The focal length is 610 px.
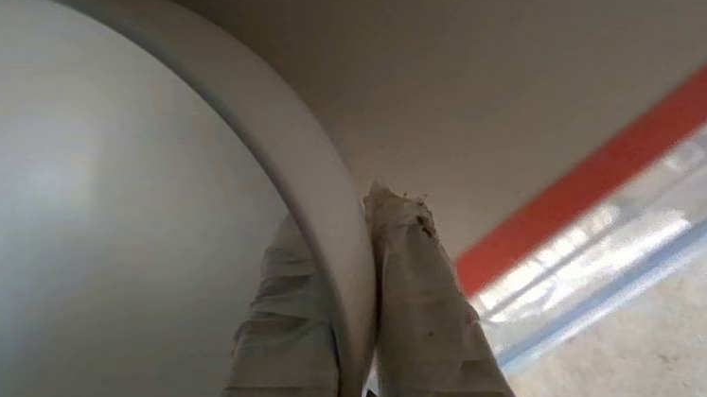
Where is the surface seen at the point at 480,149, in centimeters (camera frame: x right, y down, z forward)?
(2.8, -1.0, 13.8)

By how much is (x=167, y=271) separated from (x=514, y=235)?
0.095 m

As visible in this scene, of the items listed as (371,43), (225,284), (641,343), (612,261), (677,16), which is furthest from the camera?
(641,343)

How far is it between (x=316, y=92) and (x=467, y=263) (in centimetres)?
5.4

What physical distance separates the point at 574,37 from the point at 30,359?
0.162m

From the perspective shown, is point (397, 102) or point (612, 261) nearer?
point (397, 102)

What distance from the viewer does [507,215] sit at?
0.139 metres

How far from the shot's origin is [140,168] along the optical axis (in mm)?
163

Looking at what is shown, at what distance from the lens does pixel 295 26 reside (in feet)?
0.479

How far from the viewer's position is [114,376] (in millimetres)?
172

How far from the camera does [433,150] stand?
0.464ft

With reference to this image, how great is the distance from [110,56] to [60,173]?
0.135 feet

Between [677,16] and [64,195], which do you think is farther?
[64,195]

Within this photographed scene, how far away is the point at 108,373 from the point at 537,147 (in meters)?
0.133

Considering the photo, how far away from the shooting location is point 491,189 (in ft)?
0.457

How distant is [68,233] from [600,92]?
142mm

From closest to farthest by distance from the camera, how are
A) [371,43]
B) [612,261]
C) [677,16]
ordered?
[677,16], [371,43], [612,261]

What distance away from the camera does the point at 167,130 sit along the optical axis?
0.515 ft

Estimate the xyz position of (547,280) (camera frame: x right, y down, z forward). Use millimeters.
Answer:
(103, 44, 333)

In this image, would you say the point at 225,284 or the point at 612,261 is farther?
the point at 612,261

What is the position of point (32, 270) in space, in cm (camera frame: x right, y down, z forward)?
(-9.4, 2.1, 17.0)

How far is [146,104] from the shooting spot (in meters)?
0.154

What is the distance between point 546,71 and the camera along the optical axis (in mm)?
130
